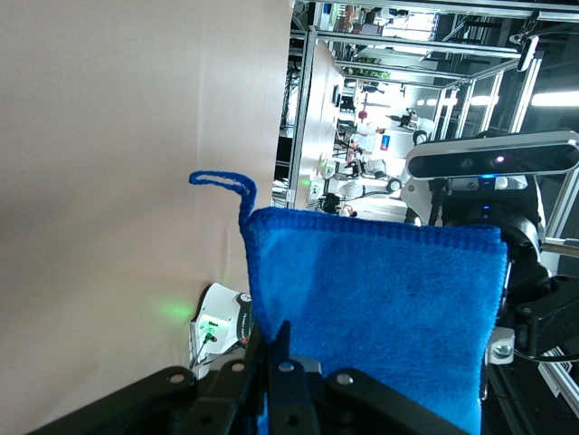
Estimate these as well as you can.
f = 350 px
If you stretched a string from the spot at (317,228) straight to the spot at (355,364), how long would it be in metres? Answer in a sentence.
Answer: I'd say 0.064 meters.
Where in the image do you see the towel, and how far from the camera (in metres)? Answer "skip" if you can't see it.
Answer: (380,307), 0.162 meters
